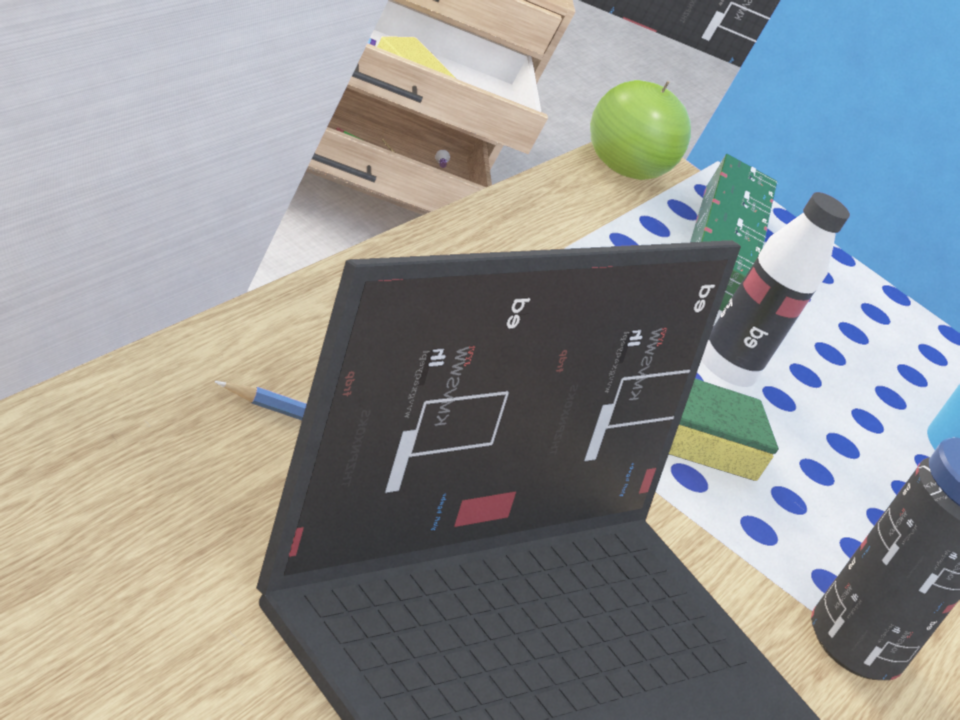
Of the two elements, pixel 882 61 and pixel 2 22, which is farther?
pixel 882 61

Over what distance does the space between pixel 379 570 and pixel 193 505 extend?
0.350ft

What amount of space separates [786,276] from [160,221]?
603 mm

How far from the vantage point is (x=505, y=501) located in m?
1.19

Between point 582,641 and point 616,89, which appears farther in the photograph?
point 616,89

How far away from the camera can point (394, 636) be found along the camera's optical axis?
3.603 feet

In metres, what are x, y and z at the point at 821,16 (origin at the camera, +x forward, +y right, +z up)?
(1.979, 0.323, 0.325)

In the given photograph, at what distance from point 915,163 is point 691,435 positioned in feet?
2.28

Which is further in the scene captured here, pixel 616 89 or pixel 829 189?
pixel 829 189

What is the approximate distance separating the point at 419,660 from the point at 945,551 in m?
0.34

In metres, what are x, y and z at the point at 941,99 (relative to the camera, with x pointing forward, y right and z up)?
(1.946, 0.430, 0.243)

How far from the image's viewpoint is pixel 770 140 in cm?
204.0

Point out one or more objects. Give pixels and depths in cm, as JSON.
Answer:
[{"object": "sponge", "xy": [725, 432], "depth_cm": 138.4}]

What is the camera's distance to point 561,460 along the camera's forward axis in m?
1.20

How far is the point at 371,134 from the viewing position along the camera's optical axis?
3.35 m

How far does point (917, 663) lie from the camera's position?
1328 mm

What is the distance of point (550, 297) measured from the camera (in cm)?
112.8

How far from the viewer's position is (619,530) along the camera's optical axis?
1272 mm
